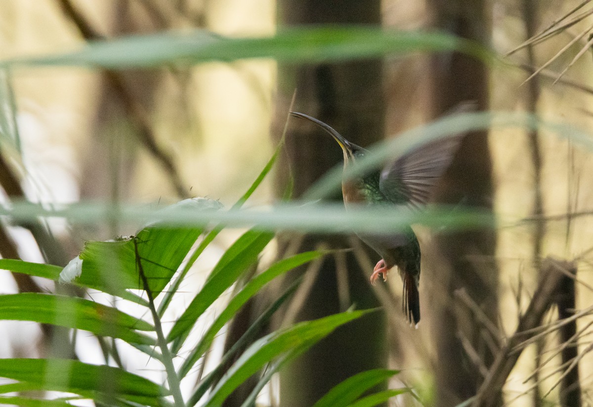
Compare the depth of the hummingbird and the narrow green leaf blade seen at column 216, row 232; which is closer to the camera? the narrow green leaf blade
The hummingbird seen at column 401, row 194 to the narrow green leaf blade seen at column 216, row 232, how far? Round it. 15 cm
